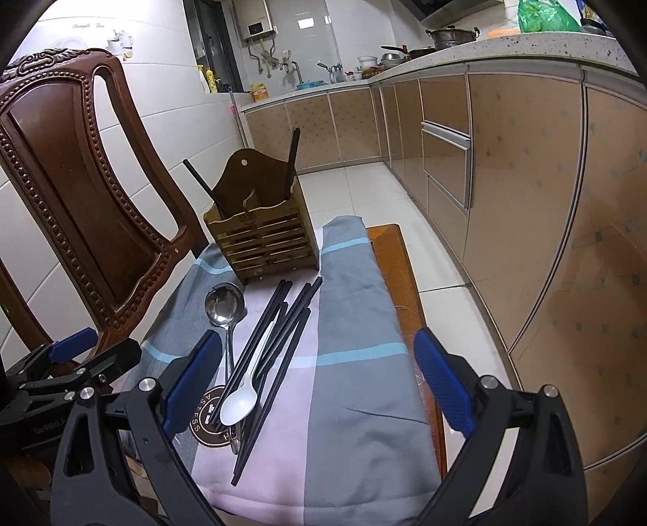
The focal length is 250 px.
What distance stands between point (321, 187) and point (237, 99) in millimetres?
1151

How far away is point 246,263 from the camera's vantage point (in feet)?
1.262

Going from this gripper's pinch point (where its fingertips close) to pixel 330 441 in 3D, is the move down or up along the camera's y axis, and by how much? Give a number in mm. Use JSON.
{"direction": "down", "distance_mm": 120}

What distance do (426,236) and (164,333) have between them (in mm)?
1104

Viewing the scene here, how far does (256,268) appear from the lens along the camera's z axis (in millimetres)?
392

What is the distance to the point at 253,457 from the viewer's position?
179 mm

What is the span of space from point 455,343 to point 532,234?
1.348ft

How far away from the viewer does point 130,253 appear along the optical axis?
311 millimetres

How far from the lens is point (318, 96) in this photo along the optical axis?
178.4 cm

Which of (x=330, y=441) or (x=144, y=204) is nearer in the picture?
(x=330, y=441)

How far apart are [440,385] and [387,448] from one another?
0.444 feet

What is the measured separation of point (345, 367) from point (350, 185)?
5.625ft

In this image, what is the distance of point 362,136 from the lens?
6.584 feet

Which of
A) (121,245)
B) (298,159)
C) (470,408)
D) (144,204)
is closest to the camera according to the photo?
(470,408)

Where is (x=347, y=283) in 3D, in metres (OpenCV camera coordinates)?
(0.037, 0.028, 0.345)

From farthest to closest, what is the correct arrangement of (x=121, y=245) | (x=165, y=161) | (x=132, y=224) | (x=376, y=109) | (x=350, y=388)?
(x=376, y=109)
(x=165, y=161)
(x=132, y=224)
(x=121, y=245)
(x=350, y=388)

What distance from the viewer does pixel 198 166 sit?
119.5 cm

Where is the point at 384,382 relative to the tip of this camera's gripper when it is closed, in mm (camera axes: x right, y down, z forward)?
(60, 77, 84)

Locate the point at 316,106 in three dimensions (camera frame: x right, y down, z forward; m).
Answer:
(-0.032, -1.347, 1.838)

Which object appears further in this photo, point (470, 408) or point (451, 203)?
point (451, 203)

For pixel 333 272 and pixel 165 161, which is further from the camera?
pixel 165 161

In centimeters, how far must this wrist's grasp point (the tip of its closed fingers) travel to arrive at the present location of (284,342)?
18.0

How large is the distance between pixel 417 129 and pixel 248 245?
1016 millimetres

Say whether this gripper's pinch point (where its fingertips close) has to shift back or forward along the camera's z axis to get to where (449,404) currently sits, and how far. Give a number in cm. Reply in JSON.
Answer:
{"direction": "back", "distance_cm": 5.7}

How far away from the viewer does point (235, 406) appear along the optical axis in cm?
20.7

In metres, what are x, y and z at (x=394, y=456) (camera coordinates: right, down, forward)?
(0.062, 0.162, 0.155)

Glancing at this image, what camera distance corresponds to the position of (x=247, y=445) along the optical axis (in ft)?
0.622
